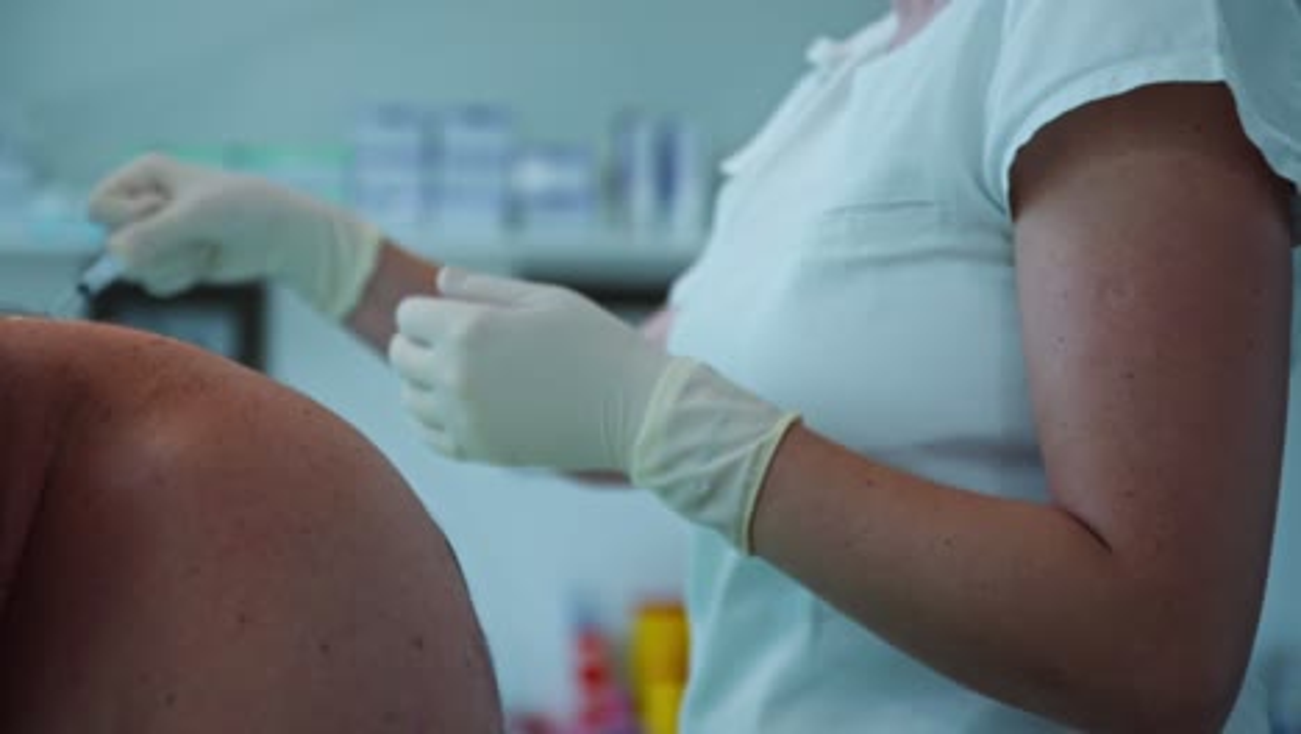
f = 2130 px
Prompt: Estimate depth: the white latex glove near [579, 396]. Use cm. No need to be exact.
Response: 92

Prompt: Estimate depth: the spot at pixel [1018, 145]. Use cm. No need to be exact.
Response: 83

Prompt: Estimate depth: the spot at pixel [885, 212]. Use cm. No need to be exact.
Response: 91

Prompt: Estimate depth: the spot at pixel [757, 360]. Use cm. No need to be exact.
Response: 94

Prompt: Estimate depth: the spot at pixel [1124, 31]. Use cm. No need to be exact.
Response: 82

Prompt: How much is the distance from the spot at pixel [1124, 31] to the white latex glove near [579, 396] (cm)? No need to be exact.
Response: 27

